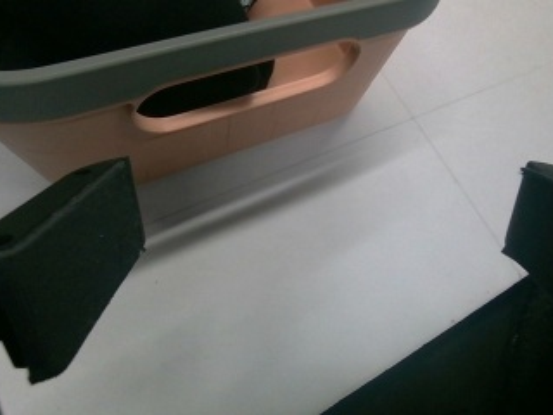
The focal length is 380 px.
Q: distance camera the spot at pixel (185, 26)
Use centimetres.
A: 12.5 centimetres
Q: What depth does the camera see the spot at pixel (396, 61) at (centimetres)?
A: 23.5 centimetres
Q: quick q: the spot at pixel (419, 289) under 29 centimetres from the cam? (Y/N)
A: Y
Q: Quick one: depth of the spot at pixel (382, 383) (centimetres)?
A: 16.1 centimetres
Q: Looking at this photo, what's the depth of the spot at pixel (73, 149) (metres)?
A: 0.131 metres
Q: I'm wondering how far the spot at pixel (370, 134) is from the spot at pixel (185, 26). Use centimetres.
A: 12.1 centimetres
